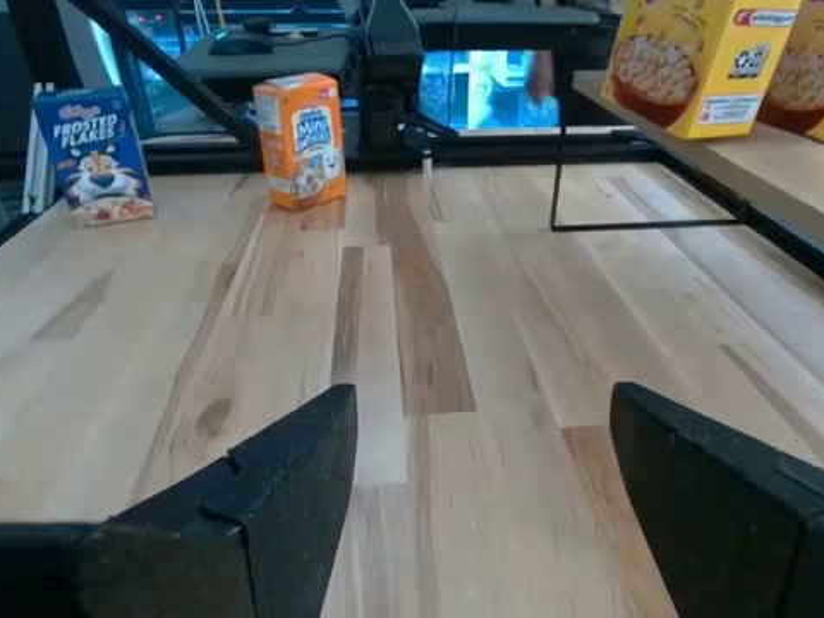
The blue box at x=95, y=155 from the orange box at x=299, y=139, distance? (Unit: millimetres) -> Roughly 191 mm
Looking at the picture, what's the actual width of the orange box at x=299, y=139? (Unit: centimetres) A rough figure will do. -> Roughly 8 cm
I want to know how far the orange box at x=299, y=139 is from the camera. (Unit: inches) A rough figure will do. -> Roughly 22 in
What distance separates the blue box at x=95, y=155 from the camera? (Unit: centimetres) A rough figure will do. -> Roughly 52 cm
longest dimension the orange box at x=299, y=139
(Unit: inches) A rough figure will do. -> Roughly 5 in
